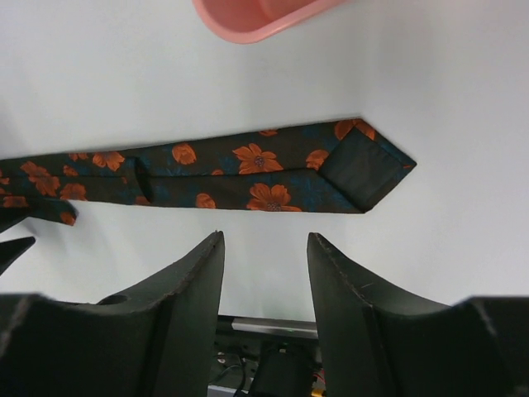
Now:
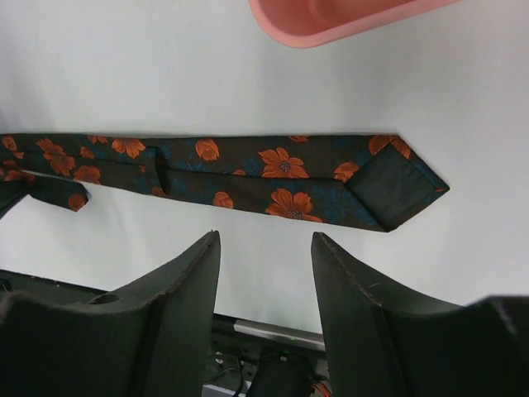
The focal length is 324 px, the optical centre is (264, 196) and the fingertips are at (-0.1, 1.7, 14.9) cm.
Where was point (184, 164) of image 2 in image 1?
[164, 171]
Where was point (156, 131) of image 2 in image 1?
[133, 142]
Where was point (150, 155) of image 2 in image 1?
[130, 166]
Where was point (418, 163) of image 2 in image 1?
[384, 143]
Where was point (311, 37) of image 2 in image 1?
[257, 32]
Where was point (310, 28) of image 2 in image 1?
[257, 23]
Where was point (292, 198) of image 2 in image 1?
[269, 191]
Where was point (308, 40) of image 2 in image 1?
[254, 34]
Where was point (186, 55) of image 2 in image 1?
[151, 65]
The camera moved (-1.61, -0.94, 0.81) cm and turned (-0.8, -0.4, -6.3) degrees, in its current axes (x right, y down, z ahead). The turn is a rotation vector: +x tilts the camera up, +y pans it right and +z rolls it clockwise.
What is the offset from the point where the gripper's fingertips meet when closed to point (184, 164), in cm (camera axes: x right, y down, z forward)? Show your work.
Match in image 1: (164, 171)
Lens distortion: small
With the camera's turn undone = (164, 171) rotated by (0.8, 0.4, 6.3) degrees = (170, 156)
Shift in x = 170 - 184 = -14 px
Pixels from centre = 170 - 264 = -94 px
Depth = (focal length × move right - pixels from centre × move ahead) / shift = (324 × (-1.61) - (-94) × 0.81) / (-14) = (-521.64 - (-76.14)) / (-14) = -445.5 / (-14) = 31.8 cm
Right of the camera = (x - centre x) × depth / focal length = (184 - 264) × 31.8 / 324 = -7.9 cm
Down from the camera = (y - centre y) × depth / focal length = (164 - 196) × 31.8 / 324 = -3.1 cm
Offset = (right, down, depth) - fingertips = (-7.9, -3.1, 31.8) - (-0.1, 1.7, 14.9) = (-7.8, -4.8, 16.9) cm
Would the fingertips close on that exact spot? no
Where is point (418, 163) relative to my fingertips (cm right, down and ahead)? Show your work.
Match in image 1: (384, 143)
Lens distortion: small
With the camera's turn undone = (384, 143) rotated by (0.8, 0.4, 6.3) degrees = (392, 152)
Shift in x = 392 - 418 = -26 px
Pixels from centre = 392 - 264 = 128 px
Depth = (focal length × move right - pixels from centre × move ahead) / shift = (324 × (-1.61) - 128 × 0.81) / (-26) = (-521.64 - 103.68) / (-26) = -625.32 / (-26) = 24.1 cm
Right of the camera ≈ 11.6 cm
Down from the camera ≈ -2.5 cm
Offset = (right, down, depth) - fingertips = (11.6, -2.5, 24.1) - (-0.1, 1.7, 14.9) = (11.7, -4.2, 9.2) cm
Would the fingertips close on that exact spot? no
